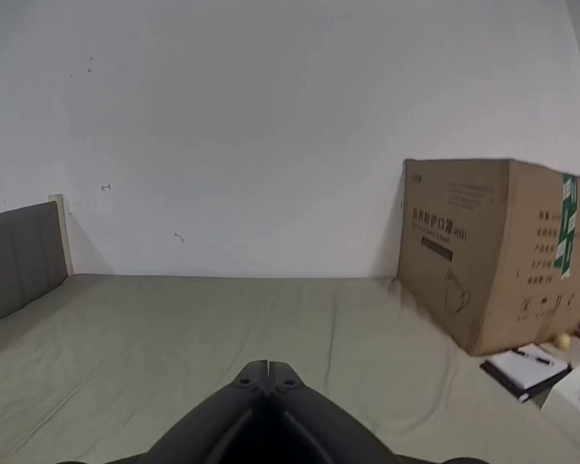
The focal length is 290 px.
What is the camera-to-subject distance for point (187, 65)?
100.4cm

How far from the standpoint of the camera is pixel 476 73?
3.386ft

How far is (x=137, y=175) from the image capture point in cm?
108.7

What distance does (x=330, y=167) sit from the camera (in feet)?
3.689

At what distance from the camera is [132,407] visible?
436mm

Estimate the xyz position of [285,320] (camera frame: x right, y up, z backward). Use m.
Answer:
(-0.011, -0.263, -0.836)

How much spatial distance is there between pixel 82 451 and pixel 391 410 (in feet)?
1.874

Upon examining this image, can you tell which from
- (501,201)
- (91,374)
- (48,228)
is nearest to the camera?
(91,374)

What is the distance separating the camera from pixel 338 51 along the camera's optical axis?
1020 mm

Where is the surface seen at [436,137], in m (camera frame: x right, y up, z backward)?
(0.629, 0.404, -1.106)

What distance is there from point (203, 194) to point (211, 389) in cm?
78.8

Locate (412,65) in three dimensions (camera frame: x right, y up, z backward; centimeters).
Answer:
(52.8, 69.7, -103.5)

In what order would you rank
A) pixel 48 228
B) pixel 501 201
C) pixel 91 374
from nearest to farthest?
1. pixel 91 374
2. pixel 501 201
3. pixel 48 228

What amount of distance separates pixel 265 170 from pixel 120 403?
92.1cm

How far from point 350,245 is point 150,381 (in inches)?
35.79

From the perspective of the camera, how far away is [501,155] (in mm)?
1102

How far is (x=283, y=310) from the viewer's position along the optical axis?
0.895m

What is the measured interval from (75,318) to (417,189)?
1.291m

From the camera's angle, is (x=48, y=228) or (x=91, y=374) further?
(x=48, y=228)

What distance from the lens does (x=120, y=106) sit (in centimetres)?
101.8

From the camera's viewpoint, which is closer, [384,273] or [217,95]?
[217,95]

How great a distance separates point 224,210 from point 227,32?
2.431 ft

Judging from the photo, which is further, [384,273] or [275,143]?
[384,273]
